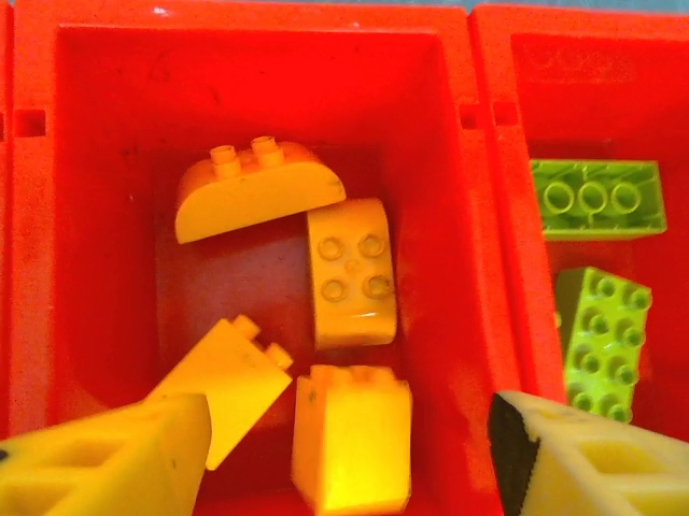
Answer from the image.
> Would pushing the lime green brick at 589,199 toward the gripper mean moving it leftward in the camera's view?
yes
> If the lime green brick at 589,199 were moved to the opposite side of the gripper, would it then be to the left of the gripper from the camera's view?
yes
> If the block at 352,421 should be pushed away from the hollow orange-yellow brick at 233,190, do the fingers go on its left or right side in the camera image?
left
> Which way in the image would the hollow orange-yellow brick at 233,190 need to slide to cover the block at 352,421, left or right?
right
